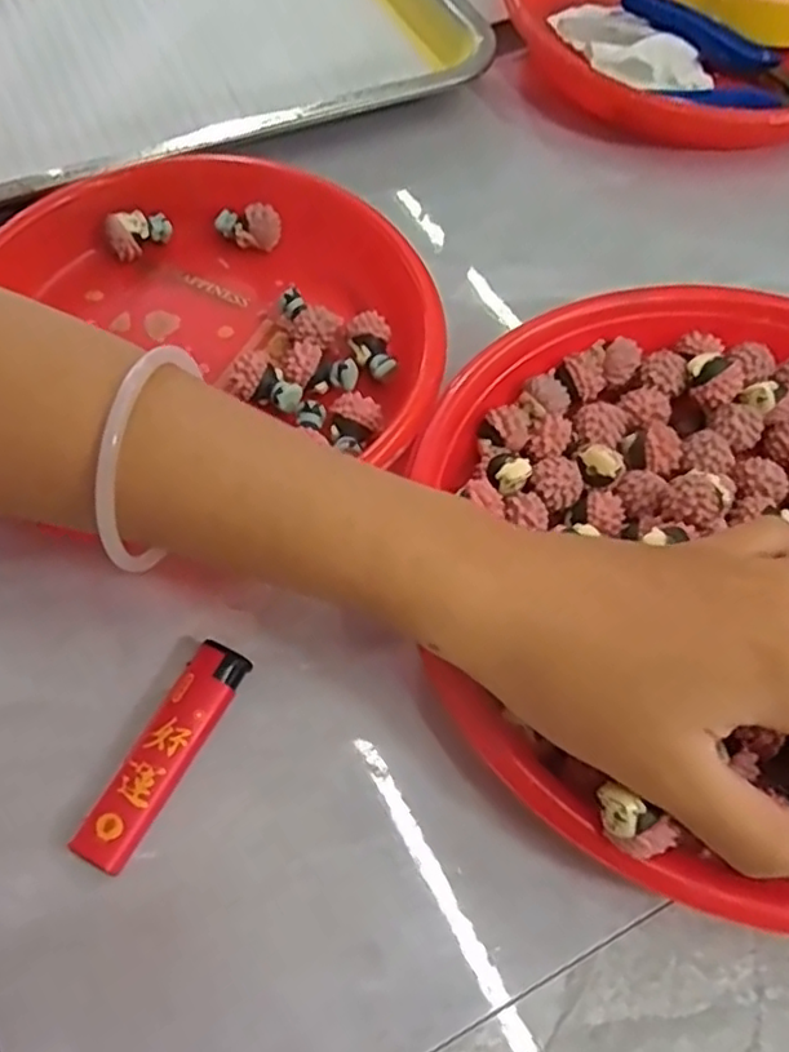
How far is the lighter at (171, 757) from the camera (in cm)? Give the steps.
Edge pixels: (229, 648), (89, 863)
Actual size ≈ 8.4 cm
Size in the image = √((229 − 89)² + (863 − 648)²) = 257 px
Focal length ≈ 750 px
Distance = focal length × actual size / size in the image = 750 × 8.4 / 257 = 24.5 cm
